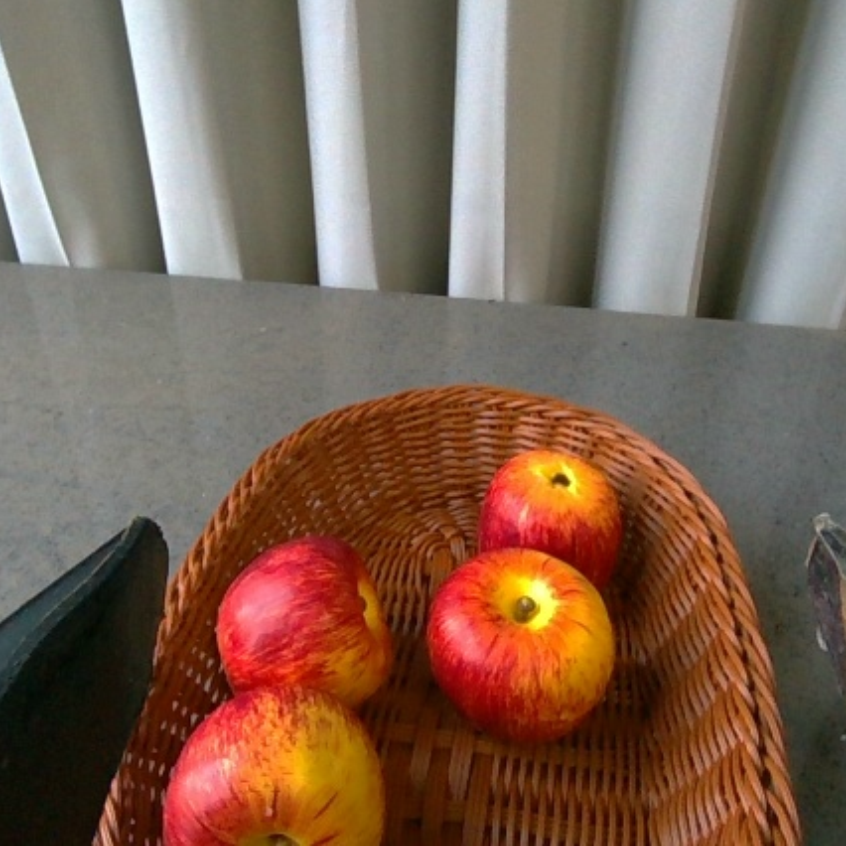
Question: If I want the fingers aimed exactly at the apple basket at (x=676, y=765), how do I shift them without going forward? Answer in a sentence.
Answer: Getting the TCP in line with the apple basket takes 3.8 inches to the right and 8.4 inches down.

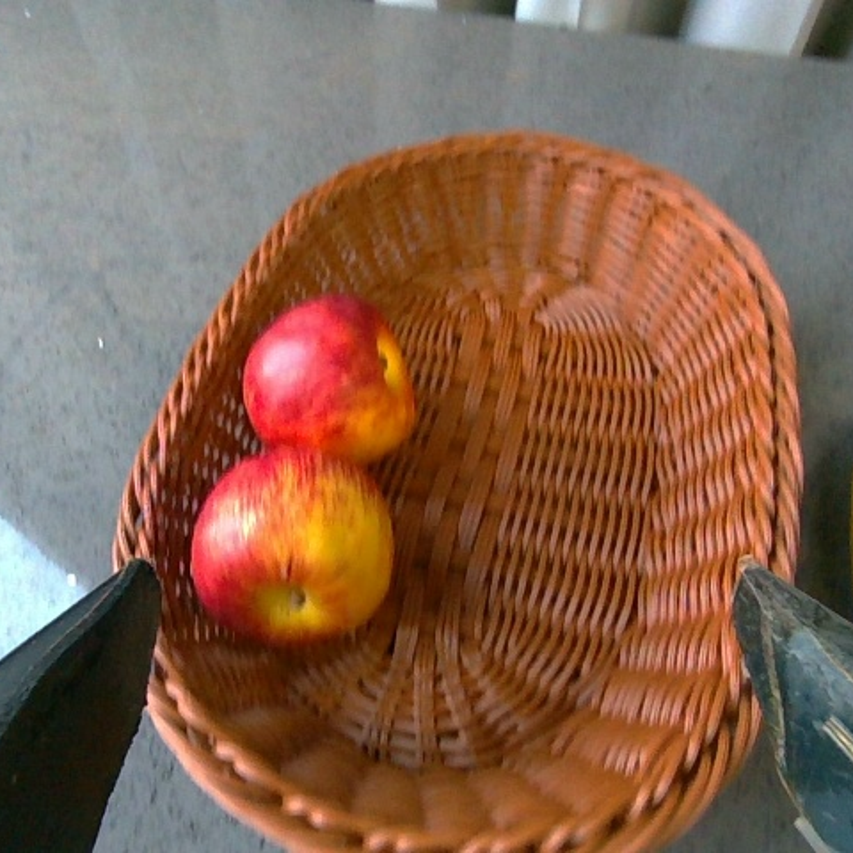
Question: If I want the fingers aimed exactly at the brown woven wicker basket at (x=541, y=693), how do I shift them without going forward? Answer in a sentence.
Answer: Getting the TCP in line with the brown woven wicker basket takes 2.1 inches to the right and 5.8 inches down.

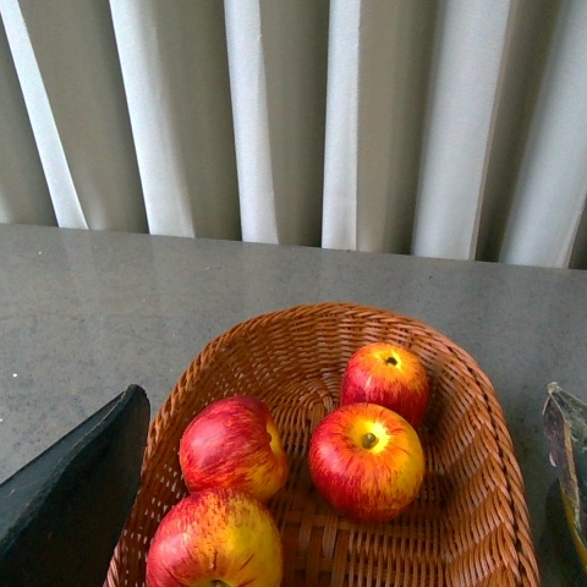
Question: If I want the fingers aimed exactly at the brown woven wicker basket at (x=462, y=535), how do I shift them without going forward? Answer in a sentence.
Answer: Getting the TCP in line with the brown woven wicker basket takes 3.8 inches to the right and 8.3 inches down.

